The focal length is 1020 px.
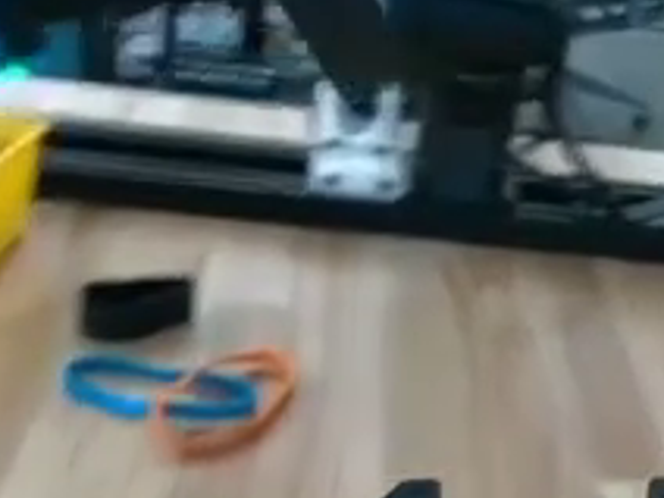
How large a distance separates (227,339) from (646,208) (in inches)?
10.36

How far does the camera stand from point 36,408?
409 millimetres

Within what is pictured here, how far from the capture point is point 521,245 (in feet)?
1.876

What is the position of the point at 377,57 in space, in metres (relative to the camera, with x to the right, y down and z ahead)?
(0.012, -0.047, 0.260)

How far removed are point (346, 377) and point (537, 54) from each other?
0.194 meters

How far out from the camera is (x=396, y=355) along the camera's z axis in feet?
1.523

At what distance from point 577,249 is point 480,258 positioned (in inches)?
2.38

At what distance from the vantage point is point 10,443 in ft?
1.280

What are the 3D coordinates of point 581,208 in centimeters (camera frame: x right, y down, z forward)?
(14.5, -2.4, 58.1)

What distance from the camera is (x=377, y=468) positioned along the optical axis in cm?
39.0

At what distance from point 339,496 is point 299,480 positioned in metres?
0.017

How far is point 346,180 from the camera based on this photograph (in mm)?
582

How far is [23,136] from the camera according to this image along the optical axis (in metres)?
0.502

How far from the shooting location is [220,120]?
672 mm

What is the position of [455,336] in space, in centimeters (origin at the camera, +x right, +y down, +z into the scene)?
(6.0, 4.2, 48.3)

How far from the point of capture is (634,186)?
0.613 metres
